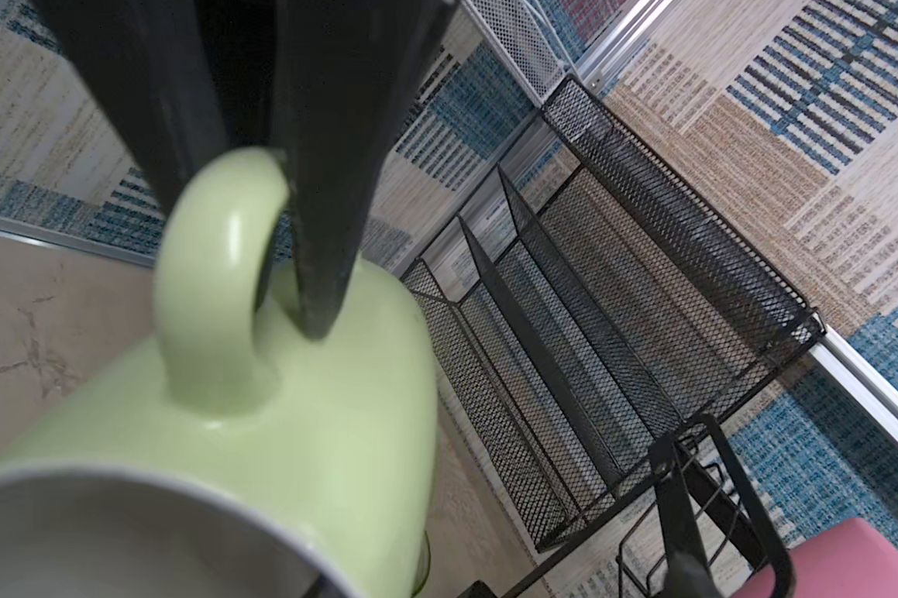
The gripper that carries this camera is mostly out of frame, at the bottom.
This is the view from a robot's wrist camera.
Operator: left or right of the gripper, the pale-green mug @ (228, 470)?
Robot: Left, judging by the image.
Operator: In the gripper frame, how far must I translate up or down so I'm aligned with the pale-green mug @ (228, 470)? Roughly is fine.
Robot: Looks like 29 mm up.
